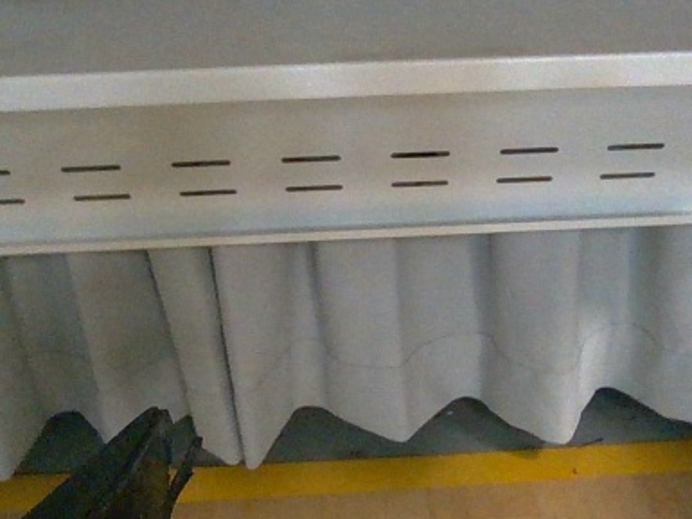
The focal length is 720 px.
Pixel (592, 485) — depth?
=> About 75.6 cm
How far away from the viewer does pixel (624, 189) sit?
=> About 58.5 cm
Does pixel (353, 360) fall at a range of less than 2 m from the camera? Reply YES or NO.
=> YES
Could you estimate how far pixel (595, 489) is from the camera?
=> About 75.2 cm
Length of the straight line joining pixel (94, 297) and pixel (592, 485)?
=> About 55.0 cm
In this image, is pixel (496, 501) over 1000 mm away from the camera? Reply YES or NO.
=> NO
